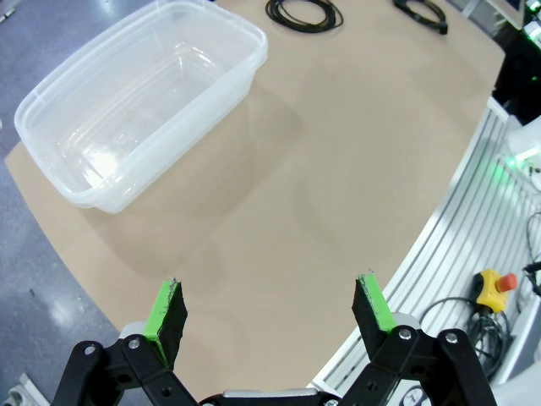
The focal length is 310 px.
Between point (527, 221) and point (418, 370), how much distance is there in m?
0.908

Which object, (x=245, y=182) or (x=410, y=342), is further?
(x=245, y=182)

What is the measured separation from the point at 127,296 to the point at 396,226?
39.7 cm

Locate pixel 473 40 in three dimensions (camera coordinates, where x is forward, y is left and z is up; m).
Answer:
(0.659, -0.602, 0.494)

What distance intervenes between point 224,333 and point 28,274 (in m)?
1.342

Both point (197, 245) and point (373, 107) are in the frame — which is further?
point (373, 107)

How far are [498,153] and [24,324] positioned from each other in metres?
1.994

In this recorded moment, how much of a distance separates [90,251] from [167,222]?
0.119 metres

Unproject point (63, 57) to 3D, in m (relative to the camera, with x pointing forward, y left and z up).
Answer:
(1.505, 1.342, 0.978)

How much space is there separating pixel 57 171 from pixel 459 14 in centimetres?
110.6

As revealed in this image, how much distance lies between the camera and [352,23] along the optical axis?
0.576 metres

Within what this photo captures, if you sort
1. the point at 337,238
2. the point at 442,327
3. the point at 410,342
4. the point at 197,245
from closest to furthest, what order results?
the point at 410,342, the point at 197,245, the point at 337,238, the point at 442,327

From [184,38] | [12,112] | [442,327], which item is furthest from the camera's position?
[12,112]

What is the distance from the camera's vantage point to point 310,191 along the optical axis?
0.436 meters

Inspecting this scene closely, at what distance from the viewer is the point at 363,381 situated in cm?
7.4

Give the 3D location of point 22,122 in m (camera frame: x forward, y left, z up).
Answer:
(0.300, 0.328, 0.114)

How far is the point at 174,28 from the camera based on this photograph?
1.424 ft

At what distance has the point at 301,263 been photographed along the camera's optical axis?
40.3cm

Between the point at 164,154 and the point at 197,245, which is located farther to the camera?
the point at 197,245

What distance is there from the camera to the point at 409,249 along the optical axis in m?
0.429

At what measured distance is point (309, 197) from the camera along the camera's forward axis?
17.06 inches

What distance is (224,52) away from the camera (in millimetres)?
443

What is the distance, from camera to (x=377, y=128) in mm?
489
